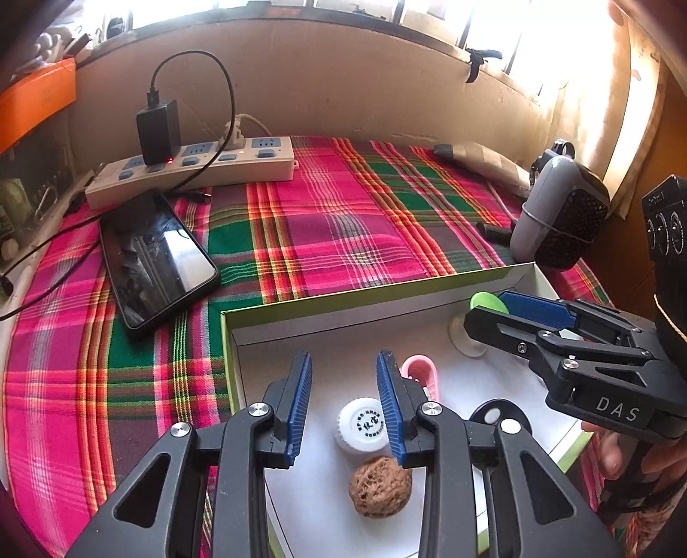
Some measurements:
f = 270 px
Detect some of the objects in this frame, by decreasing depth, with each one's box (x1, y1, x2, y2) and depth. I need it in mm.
beige pouch: [434, 142, 531, 199], 351 mm
white power strip: [85, 137, 296, 209], 235 mm
black power adapter: [137, 87, 181, 166], 177 mm
black smartphone: [99, 192, 221, 338], 151 mm
pink plastic clip: [400, 355, 440, 402], 135 mm
black round object: [469, 399, 532, 434], 117 mm
white bottle cap: [335, 397, 389, 454], 107 mm
walnut: [349, 456, 412, 519], 84 mm

